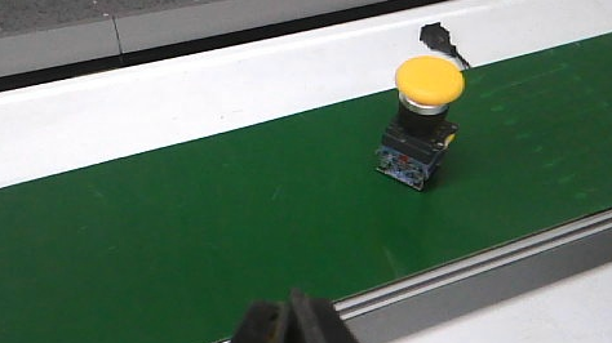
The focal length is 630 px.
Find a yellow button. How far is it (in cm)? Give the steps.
Location: (429, 80)
Edge pixels: (395, 80), (462, 80)
Size in pixels = 462 - 395 = 67 px
Actual size ≈ 3.6 cm
Distance = focal length × actual size / size in pixels = 630 × 3.6 / 67 = 33.9 cm
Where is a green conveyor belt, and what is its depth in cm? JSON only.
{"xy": [21, 295], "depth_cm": 34.4}
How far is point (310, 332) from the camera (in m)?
0.102
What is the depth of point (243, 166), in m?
0.408
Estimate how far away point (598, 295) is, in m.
0.427
